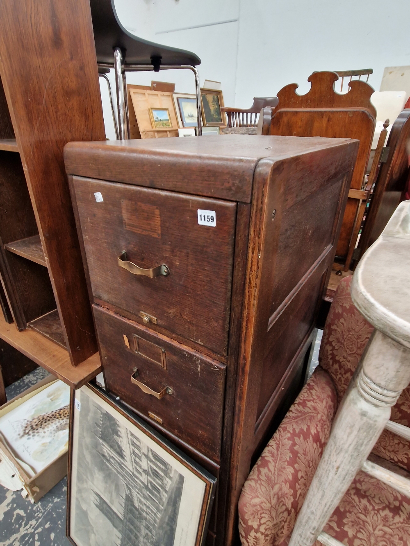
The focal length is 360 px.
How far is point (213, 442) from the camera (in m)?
0.913
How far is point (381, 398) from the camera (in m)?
0.676
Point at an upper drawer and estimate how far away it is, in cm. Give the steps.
Location: (156, 247)
Opposite edges: (74, 176), (228, 319)
Apparent size = √((228 - 74)² + (319 - 176)²) = 210 px
Actual size ≈ 45.1 cm
Distance = focal length × actual size / apparent size = 360 × 45.1 / 210 = 77.3 cm
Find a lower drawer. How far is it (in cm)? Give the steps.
Location: (164, 380)
Opposite edges: (93, 310), (221, 433)
Apparent size = √((221 - 93)² + (433 - 310)²) = 178 px
Actual size ≈ 46.1 cm
Distance = focal length × actual size / apparent size = 360 × 46.1 / 178 = 93.2 cm
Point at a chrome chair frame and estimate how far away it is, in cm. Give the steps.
Location: (123, 90)
Opposite edges: (109, 86), (199, 94)
Apparent size = √((199 - 109)² + (94 - 86)²) = 90 px
Actual size ≈ 39.2 cm
Distance = focal length × actual size / apparent size = 360 × 39.2 / 90 = 156.8 cm
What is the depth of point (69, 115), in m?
0.915
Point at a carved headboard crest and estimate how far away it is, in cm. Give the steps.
Location: (327, 94)
Opposite edges: (278, 95), (372, 94)
Apparent size = √((372 - 278)² + (95 - 94)²) = 94 px
Actual size ≈ 47.1 cm
Distance = focal length × actual size / apparent size = 360 × 47.1 / 94 = 180.4 cm
